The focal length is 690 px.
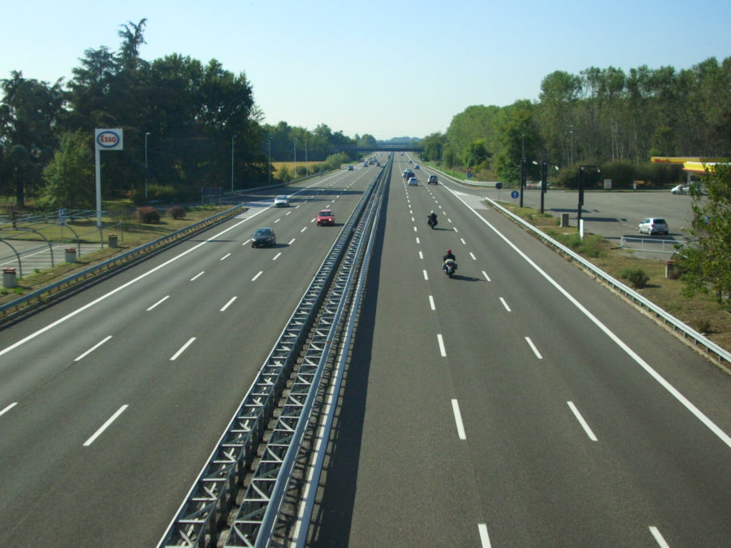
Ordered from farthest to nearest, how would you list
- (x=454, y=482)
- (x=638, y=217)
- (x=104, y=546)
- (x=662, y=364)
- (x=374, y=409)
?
(x=638, y=217) > (x=662, y=364) > (x=374, y=409) > (x=454, y=482) > (x=104, y=546)

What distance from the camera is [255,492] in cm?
1268

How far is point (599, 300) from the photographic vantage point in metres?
31.2

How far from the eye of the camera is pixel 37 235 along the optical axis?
179 feet

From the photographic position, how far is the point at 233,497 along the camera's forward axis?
12.8 meters

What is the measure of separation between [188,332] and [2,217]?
5221 centimetres

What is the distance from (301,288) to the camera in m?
33.5

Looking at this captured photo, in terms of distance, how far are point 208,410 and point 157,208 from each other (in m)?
65.8

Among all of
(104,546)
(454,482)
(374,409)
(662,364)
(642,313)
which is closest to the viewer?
(104,546)

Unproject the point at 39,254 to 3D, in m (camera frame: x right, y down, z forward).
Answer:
(-21.09, -1.26, 44.84)

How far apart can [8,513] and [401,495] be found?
23.5 feet

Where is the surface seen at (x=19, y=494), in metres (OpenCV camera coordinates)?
(-6.61, 4.23, 13.27)

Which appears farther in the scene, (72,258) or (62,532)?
(72,258)

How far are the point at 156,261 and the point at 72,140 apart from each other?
112 ft

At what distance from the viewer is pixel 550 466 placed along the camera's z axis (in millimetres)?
14337

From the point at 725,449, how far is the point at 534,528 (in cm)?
633

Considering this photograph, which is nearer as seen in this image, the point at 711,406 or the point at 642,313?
the point at 711,406

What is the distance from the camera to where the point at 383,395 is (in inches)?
740

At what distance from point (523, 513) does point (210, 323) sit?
56.7 ft

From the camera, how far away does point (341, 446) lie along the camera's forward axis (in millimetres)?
15456

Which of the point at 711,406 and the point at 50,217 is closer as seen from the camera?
the point at 711,406

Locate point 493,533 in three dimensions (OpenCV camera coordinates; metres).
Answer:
(2.16, 4.39, 11.66)

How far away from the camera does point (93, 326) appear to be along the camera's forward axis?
26671 mm
